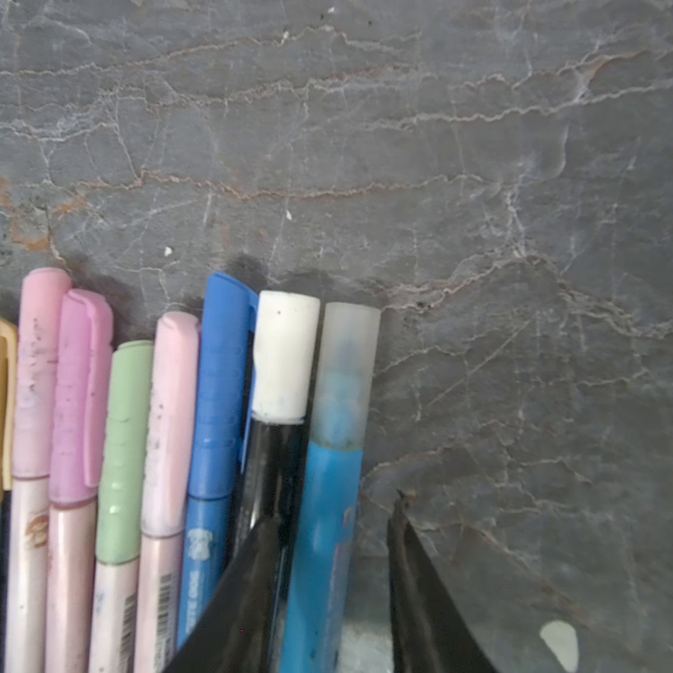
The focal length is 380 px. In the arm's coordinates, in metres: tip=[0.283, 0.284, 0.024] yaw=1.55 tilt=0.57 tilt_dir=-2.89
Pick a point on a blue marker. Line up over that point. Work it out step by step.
Blue marker: at (324, 559)
Where the gripper would land: (327, 539)
Error right in the image ≈ -0.001 m
Error up in the image ≈ -0.005 m
Image right, in the arm's axes = (cos(yaw), sin(yaw)) = (cos(1.55), sin(1.55)) = (0.021, 1.000)
Image up, in the arm's axes = (-sin(yaw), cos(yaw)) = (-1.000, 0.021)
Move = error right · image right + error up · image up = -0.001 · (0.021, 1.000) + (-0.005) · (-1.000, 0.021) = (0.005, -0.001) m
New position = tip + move = (0.283, 0.284) + (0.005, -0.001) = (0.288, 0.283) m
Distance to move = √(0.005² + (-0.001)²) = 0.005 m
Lined up before moving (within 0.02 m)? 0.005 < 0.02, so yes
